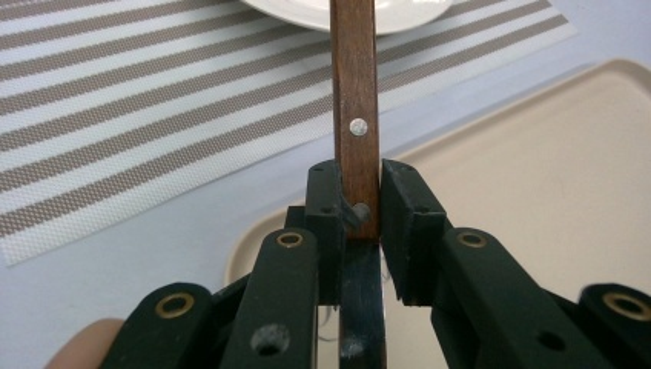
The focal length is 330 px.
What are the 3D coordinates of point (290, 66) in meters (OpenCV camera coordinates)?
(-0.024, -0.080, 0.227)

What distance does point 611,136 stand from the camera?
10.11 inches

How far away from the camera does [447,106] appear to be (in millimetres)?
241

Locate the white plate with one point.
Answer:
(384, 13)

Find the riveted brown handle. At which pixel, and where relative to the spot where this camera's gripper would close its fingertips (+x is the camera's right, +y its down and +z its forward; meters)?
(353, 93), offset (-0.002, -0.029, -0.014)

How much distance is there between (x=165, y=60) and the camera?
0.209 meters

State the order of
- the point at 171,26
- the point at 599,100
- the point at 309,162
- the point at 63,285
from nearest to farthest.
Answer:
the point at 63,285
the point at 309,162
the point at 171,26
the point at 599,100

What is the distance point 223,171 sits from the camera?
18.7 centimetres

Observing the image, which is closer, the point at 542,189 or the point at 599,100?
the point at 542,189

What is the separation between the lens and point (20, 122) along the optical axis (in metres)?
0.176

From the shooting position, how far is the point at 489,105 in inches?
9.86

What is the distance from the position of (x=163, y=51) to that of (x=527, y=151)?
25.4 cm

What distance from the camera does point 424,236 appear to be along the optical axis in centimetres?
7.6

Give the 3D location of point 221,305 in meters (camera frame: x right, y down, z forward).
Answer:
(-0.020, 0.024, 0.066)

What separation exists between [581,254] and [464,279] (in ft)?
0.656

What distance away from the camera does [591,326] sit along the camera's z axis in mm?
56

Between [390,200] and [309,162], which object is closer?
[390,200]

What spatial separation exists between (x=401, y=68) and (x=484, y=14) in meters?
0.117

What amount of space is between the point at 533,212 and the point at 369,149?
0.566ft
